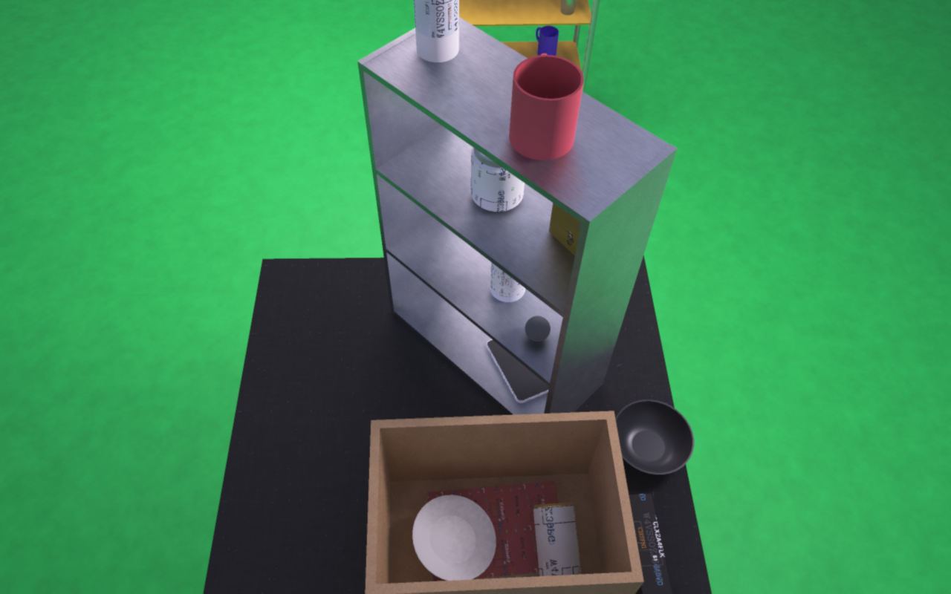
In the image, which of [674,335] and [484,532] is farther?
[674,335]

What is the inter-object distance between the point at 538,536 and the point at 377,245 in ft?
5.17

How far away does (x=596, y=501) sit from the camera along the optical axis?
1273 mm

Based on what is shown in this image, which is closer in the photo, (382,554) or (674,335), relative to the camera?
(382,554)

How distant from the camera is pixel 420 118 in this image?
1214mm

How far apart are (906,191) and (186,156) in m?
2.71

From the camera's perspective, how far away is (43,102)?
3006mm

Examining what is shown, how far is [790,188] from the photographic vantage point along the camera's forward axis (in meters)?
2.79

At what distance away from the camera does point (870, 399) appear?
228.2 cm

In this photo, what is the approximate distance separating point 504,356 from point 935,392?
1.60m

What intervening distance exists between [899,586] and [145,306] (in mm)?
2350

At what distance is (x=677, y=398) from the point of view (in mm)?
2273

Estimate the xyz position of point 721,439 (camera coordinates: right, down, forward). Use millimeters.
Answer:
(721, 419, 2196)

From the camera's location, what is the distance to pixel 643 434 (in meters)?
1.39

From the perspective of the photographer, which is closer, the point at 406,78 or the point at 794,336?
the point at 406,78

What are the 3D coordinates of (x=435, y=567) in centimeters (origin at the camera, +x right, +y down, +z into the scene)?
(-6.3, 42.9, 118.9)

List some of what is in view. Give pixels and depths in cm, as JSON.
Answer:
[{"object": "ball", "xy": [537, 328], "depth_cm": 122.7}, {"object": "can", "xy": [556, 539], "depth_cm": 117.8}]

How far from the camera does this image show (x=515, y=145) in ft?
3.09
